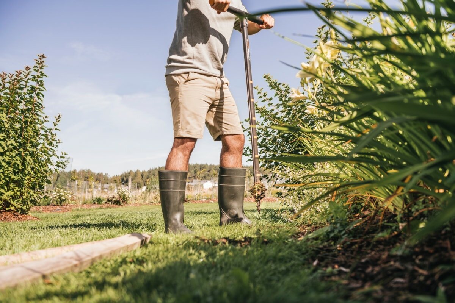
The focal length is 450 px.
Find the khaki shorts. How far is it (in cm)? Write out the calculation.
Location: (202, 106)
Edges: (166, 78), (242, 133)
Size in pixels = sqrt((242 - 166)^2 + (133 - 78)^2) = 94 px
Actual size: about 52.4 cm
Distance from the camera = focal length * actual size / size in pixels = 450 * 52.4 / 94 = 250.9 cm
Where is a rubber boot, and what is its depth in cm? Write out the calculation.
Location: (173, 199)
Edges: (171, 170), (175, 233)
Size in pixels = sqrt((175 - 171)^2 + (233 - 170)^2) = 63 px
Actual size: about 33.3 cm
Distance from the camera = focal length * actual size / size in pixels = 450 * 33.3 / 63 = 237.9 cm
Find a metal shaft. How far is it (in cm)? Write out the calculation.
Location: (251, 99)
Edges: (244, 17), (256, 181)
Size in pixels = sqrt((256 - 244)^2 + (181 - 17)^2) = 164 px
Actual size: about 104.7 cm
Distance from the camera = focal length * actual size / size in pixels = 450 * 104.7 / 164 = 287.3 cm
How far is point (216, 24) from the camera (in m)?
2.62
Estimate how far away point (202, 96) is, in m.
2.49
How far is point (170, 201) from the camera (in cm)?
235.3
